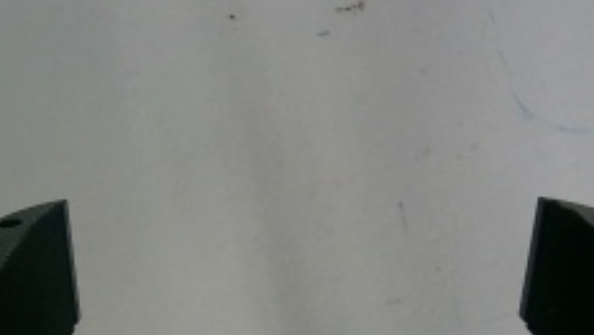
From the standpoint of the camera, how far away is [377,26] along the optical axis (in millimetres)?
258

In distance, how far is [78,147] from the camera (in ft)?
0.797

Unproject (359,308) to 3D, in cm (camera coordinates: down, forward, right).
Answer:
(6.6, 26.0, 2.9)

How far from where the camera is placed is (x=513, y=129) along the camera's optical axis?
267mm

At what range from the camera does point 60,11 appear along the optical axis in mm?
241

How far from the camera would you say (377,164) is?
260 millimetres

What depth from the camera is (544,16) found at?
0.268 m

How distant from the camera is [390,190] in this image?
261mm

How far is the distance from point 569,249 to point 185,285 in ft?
0.610

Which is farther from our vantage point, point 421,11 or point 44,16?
point 421,11

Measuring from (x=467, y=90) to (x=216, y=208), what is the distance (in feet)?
0.414

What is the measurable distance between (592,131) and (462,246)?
0.263ft

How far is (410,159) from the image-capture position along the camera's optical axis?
26.2 centimetres

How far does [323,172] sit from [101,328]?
0.125m

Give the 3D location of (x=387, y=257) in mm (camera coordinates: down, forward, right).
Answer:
(42, 261, 41)

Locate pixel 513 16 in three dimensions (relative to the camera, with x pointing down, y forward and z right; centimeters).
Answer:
(-6.8, 26.6, 9.7)

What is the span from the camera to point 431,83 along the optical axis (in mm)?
262

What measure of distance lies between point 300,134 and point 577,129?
12.8cm

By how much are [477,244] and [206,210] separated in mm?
127
